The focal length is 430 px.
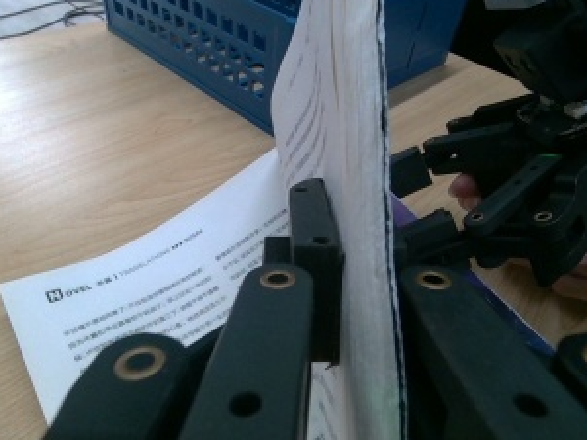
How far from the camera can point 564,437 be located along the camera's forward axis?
45 millimetres

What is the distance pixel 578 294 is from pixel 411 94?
0.801 feet

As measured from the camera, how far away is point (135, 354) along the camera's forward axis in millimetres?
62

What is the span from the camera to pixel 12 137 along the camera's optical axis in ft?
0.967

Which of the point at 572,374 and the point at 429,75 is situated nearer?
the point at 572,374

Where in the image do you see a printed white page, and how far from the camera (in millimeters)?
[134,300], 208 millimeters

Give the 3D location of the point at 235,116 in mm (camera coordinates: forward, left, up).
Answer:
(341, 46, 83)

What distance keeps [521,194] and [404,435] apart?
0.406 feet

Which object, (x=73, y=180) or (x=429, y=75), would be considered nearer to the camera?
(x=73, y=180)

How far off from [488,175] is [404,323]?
16.5 centimetres

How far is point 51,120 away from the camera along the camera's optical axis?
314mm

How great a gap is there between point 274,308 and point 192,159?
0.800 feet

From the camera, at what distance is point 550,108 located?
17.9 centimetres

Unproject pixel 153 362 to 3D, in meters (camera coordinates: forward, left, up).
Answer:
(0.062, 0.020, -0.021)

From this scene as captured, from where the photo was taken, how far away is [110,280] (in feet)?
0.704

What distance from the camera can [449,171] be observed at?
227mm

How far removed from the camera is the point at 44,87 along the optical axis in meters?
0.345
